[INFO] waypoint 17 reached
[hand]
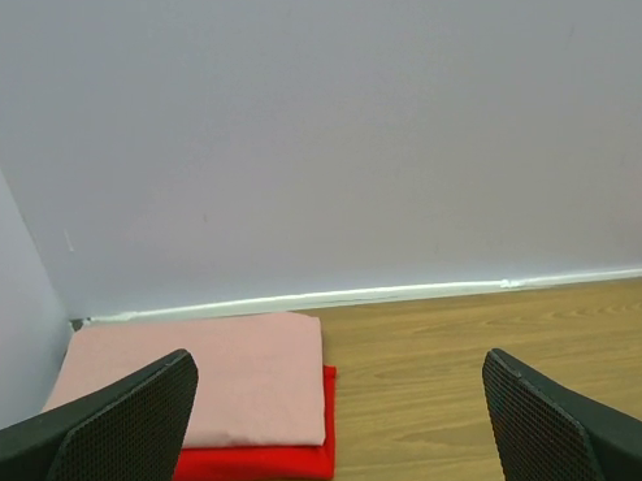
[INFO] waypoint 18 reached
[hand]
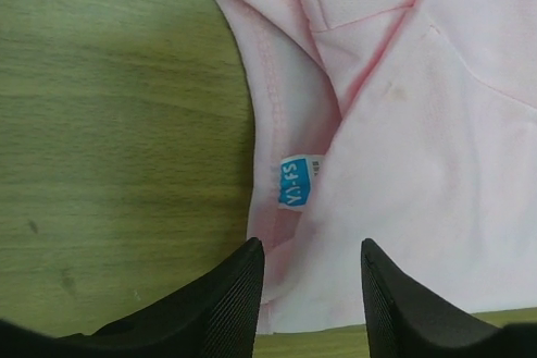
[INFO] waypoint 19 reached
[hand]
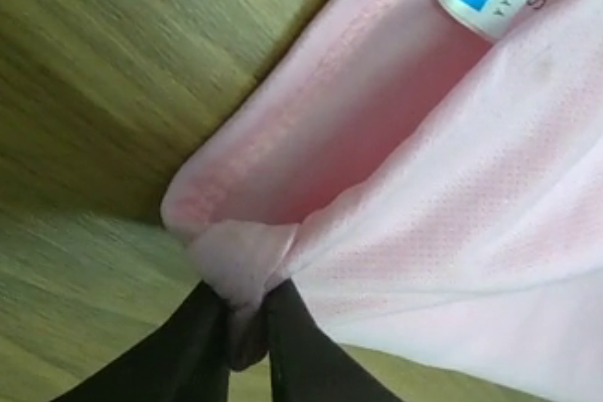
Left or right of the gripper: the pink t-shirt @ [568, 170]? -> Right
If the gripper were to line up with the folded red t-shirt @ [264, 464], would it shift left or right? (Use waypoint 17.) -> Left
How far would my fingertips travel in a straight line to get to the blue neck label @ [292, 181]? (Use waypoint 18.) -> 37 mm
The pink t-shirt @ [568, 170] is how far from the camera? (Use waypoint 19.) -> 170 mm
